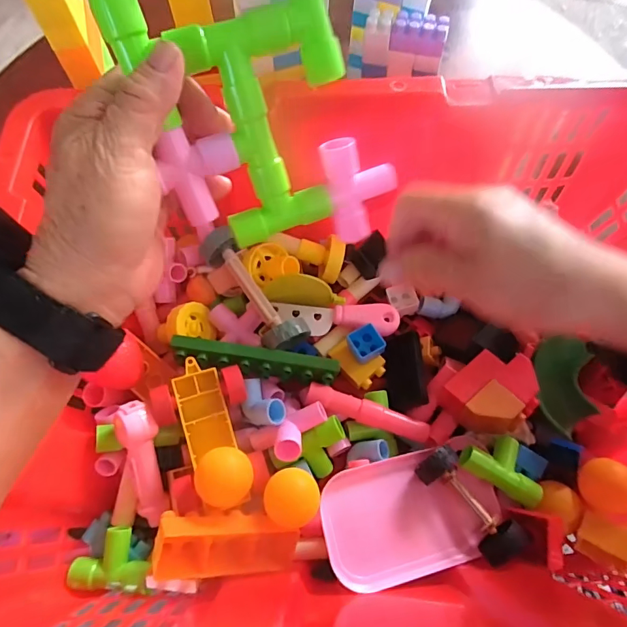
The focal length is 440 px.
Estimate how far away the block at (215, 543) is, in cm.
28.6
